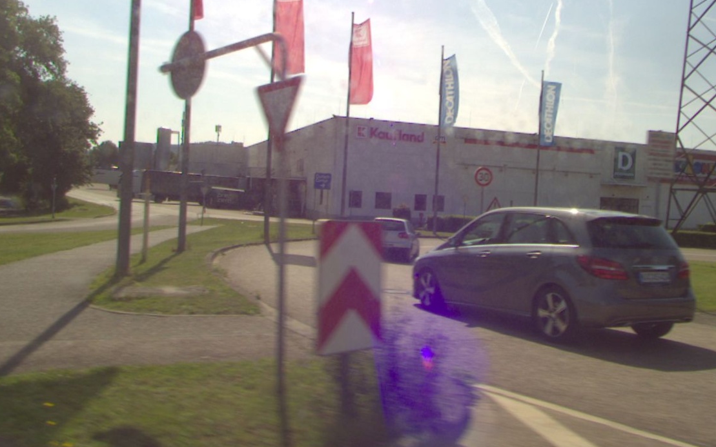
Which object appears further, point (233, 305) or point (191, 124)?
point (191, 124)

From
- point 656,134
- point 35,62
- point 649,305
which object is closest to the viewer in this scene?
point 649,305

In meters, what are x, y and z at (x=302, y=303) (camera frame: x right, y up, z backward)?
(-0.82, -1.15, -9.69)

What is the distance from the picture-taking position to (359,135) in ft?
199

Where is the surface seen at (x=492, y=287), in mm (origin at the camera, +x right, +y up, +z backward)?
(1742, -793, -8136)

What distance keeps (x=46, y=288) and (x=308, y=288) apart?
4.49m

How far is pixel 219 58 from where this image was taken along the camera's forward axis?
5.24 metres

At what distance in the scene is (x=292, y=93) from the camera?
4.59m

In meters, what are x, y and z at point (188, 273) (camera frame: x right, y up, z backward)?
(-3.27, -0.92, -12.59)

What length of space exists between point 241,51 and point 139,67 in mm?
7163

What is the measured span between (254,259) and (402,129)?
44817mm

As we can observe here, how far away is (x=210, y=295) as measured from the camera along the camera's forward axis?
31.1ft

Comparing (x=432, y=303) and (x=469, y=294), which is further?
(x=432, y=303)

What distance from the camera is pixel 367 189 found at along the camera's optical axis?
61466 mm

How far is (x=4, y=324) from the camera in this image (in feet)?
26.2

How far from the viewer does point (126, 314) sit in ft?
27.2

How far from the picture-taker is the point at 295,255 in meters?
22.0

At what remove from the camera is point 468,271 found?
28.1ft

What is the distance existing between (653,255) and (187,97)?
487 cm

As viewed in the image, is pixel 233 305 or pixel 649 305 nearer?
pixel 649 305

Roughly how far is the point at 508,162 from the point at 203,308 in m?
60.4

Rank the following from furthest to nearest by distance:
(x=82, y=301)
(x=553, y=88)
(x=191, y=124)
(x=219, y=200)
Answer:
(x=219, y=200)
(x=553, y=88)
(x=191, y=124)
(x=82, y=301)

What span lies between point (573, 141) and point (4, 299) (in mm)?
65454
